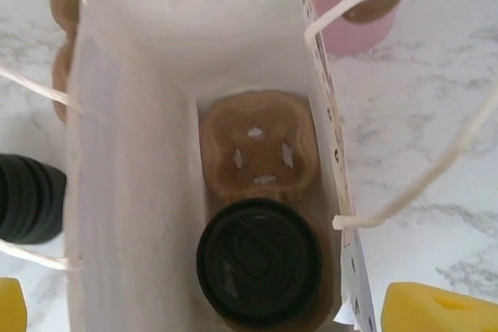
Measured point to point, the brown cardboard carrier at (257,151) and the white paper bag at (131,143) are 204 millimeters apart.
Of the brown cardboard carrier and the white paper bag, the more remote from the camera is the brown cardboard carrier.
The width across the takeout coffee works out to 84 millimeters.
